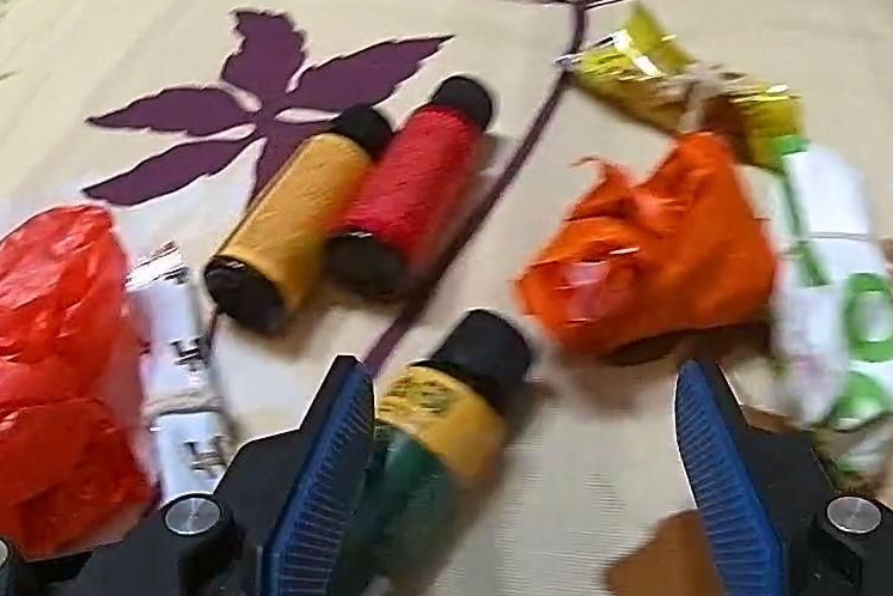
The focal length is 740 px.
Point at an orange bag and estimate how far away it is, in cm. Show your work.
Pixel: (673, 253)
Edges: (517, 284), (756, 216)
Apparent size = sqrt((756 - 517)^2 + (284 - 216)^2) = 248 px
Physical size: about 5.3 cm
Distance = focal length * physical size / apparent size = 740 * 5.3 / 248 = 15.8 cm
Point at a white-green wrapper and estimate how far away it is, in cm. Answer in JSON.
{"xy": [838, 328], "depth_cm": 13.0}
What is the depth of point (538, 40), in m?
0.261
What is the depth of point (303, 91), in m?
0.240
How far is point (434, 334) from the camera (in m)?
0.168
